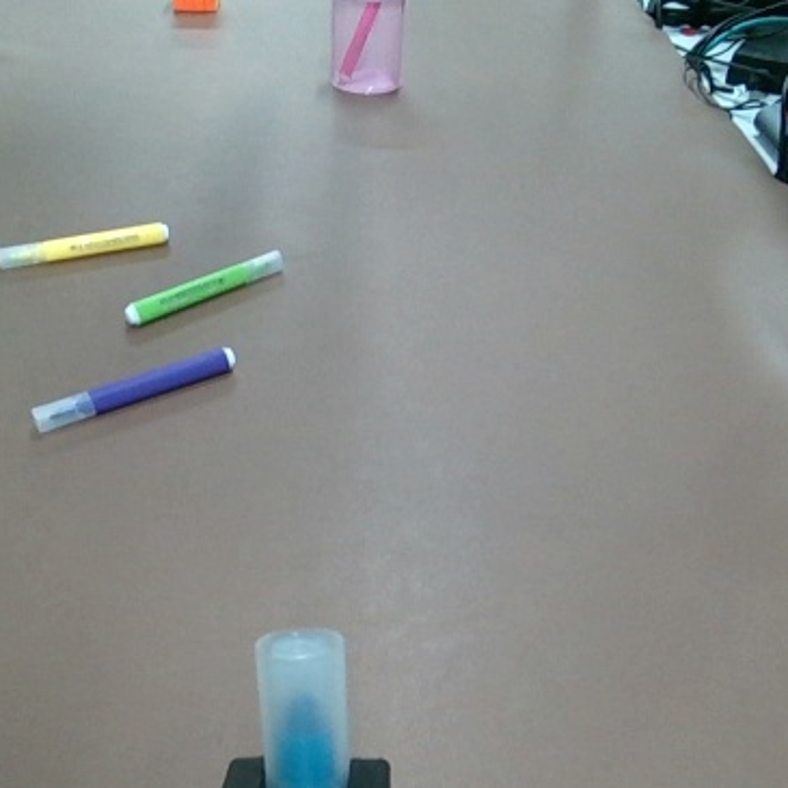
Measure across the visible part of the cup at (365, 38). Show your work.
Real span ≈ 7.5 cm
Opposite edges: (333, 38), (402, 38)
Span in the image = 402 − 333 = 69 px
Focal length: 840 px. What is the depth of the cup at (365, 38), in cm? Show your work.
Depth = focal length × real span / span in the image = 840 × 7.5 / 69 = 91.3 cm
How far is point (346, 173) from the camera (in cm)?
78.0
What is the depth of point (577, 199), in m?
0.75
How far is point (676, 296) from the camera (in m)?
0.64
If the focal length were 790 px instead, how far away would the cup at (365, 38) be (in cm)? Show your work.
Depth = focal length × real span / span in the image = 790 × 7.5 / 69 = 85.9 cm
